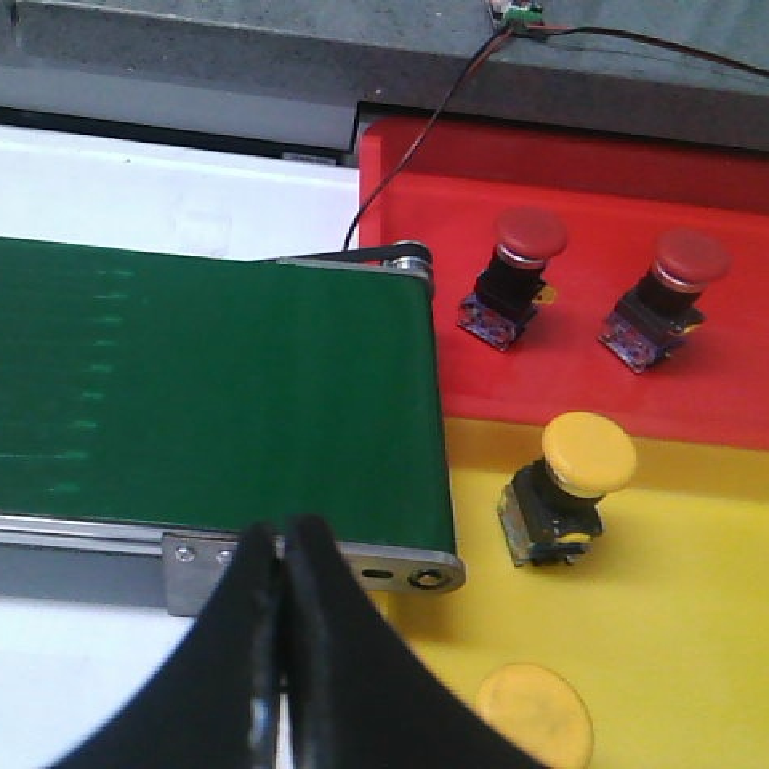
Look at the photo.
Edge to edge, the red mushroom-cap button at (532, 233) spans 0.035 meters.
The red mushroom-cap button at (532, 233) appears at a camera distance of 0.406 meters.
